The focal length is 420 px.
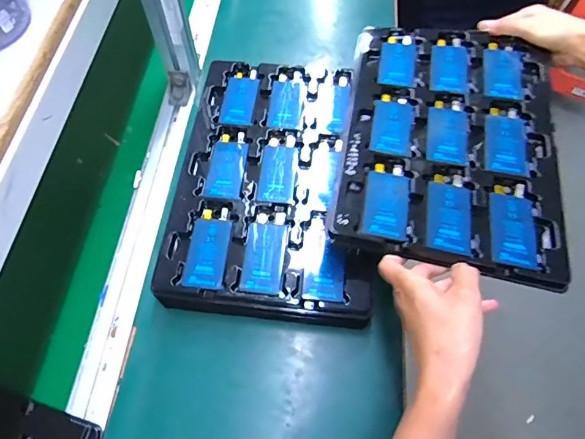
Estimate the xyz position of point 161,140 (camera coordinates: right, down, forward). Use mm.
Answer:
(-184, -110, 588)

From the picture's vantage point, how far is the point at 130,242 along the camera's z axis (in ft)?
1.681

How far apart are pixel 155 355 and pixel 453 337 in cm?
30.8

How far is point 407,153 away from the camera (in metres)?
0.464

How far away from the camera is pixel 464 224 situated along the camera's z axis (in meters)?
0.422

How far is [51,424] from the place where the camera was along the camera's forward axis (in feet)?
1.374

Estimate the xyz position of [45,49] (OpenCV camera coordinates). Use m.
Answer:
(-0.207, -0.142, 0.348)

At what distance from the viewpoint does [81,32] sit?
0.419 metres

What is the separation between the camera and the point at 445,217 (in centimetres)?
42.6

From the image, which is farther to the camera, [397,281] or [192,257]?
[192,257]

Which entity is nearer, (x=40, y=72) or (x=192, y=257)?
(x=40, y=72)

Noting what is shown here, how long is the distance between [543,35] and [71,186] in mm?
629

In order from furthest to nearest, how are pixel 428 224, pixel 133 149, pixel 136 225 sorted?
pixel 133 149 > pixel 136 225 > pixel 428 224

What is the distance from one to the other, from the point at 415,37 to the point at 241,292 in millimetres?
397

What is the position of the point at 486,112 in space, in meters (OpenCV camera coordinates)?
(0.224, -0.124, 0.501)

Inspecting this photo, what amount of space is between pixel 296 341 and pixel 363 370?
7.7cm

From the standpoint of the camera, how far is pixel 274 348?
1.509ft

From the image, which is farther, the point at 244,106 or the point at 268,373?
the point at 244,106

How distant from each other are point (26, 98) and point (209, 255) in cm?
22.1

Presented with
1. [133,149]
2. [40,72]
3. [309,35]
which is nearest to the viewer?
[40,72]

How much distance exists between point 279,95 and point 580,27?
14.13 inches

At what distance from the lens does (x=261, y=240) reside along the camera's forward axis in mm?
467

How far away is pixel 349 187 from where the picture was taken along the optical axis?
43.5 cm
